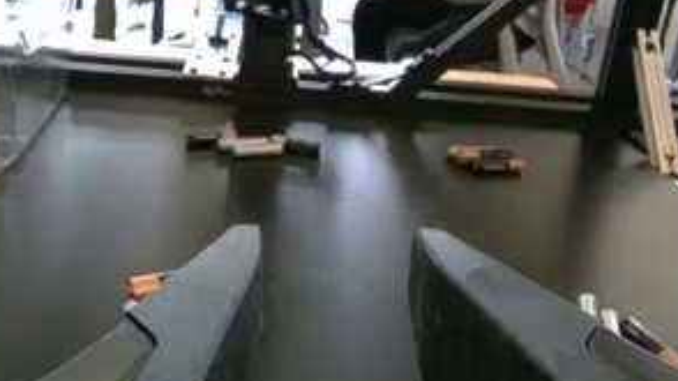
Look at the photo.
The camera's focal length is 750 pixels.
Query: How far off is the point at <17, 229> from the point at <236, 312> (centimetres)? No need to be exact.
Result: 48 centimetres
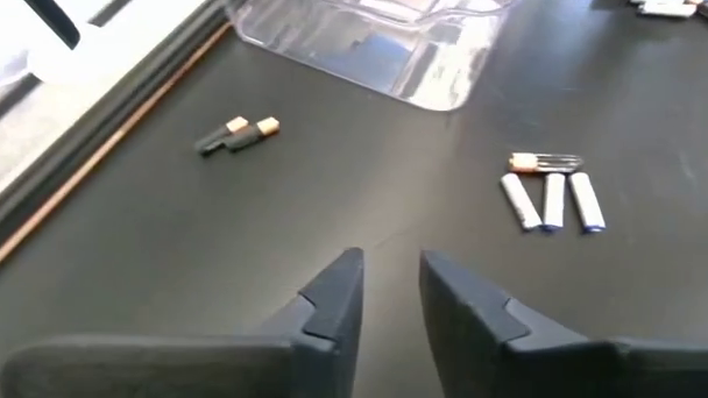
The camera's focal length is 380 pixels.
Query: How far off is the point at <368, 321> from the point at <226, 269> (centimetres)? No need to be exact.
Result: 11 centimetres
